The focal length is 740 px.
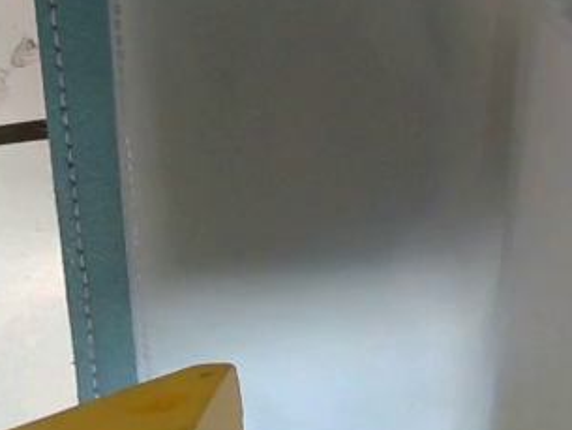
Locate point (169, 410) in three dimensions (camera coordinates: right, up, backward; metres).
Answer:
(-0.012, -0.020, -0.082)

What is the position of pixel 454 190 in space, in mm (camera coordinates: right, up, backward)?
(22, 3, -95)

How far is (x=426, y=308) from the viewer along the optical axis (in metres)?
0.106

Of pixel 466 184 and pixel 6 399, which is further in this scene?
pixel 6 399

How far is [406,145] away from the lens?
0.094 m

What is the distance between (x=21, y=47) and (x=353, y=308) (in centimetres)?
8.1

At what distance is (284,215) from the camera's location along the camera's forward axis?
103mm

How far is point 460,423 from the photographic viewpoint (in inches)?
4.49

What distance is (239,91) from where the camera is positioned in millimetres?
95

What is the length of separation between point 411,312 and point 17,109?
88 millimetres

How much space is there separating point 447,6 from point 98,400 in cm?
5.9

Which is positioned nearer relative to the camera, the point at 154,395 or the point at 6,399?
the point at 154,395

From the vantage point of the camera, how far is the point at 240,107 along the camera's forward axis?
96mm

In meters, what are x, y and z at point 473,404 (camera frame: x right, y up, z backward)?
(0.028, -0.028, -0.112)

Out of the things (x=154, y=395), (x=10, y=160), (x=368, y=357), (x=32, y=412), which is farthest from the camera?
(x=32, y=412)

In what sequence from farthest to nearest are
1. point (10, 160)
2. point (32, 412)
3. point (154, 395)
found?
point (32, 412)
point (10, 160)
point (154, 395)

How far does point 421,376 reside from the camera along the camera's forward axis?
112mm

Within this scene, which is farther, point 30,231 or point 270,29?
point 30,231

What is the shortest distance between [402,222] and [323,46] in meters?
0.026

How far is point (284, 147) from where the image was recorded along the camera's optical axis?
0.318 feet

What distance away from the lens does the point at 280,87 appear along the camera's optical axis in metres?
0.093
